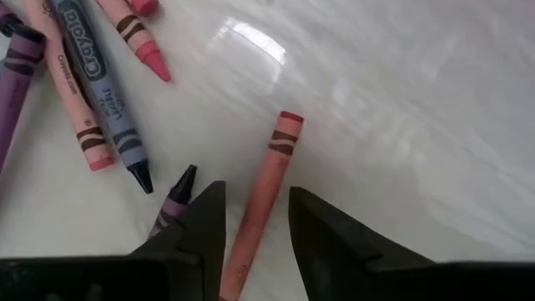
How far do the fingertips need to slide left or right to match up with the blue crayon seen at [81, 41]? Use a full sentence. Seen from the wrist camera, the blue crayon seen at [81, 41] is offset from the fingertips by 2.2 in left.
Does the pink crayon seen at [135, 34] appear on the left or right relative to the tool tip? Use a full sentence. Horizontally, the pink crayon seen at [135, 34] is offset from the gripper to the left.
